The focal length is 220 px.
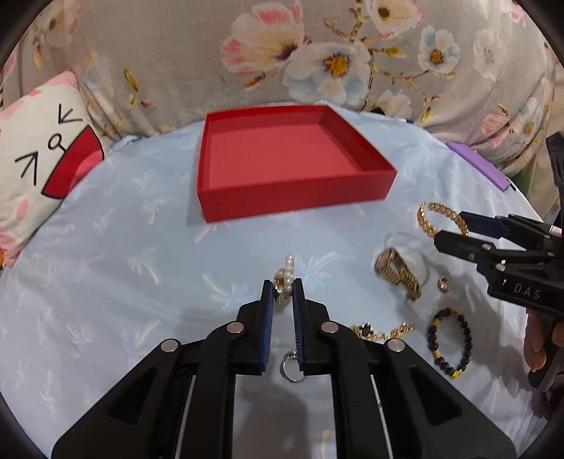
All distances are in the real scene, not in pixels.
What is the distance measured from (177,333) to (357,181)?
0.24m

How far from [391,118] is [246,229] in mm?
514

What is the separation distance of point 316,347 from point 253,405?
3.73 inches

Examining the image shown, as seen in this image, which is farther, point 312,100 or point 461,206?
point 312,100

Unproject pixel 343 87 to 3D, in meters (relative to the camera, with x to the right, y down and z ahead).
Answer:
(0.153, -0.355, 0.446)

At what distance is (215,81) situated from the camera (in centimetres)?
38.7

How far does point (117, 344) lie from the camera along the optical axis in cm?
12.6

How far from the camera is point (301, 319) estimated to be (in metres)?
0.08

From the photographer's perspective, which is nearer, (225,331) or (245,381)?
(225,331)

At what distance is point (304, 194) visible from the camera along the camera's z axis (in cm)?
23.7

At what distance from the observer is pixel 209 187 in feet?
0.91

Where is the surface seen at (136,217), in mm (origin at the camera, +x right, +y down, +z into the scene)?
(-194, -15, 241)

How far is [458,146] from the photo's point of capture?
0.49m

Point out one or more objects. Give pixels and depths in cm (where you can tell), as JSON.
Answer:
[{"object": "gold watch", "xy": [398, 274], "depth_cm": 17.9}, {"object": "gold chain", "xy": [401, 331]}, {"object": "cartoon pillow", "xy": [46, 152]}, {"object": "dark bead bracelet", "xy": [451, 343]}, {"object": "shallow red box", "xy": [296, 198], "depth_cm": 23.8}]

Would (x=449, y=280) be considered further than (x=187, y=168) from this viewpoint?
No

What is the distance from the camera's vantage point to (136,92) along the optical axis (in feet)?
1.12

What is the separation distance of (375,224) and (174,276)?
228 millimetres

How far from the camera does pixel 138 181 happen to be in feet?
0.96
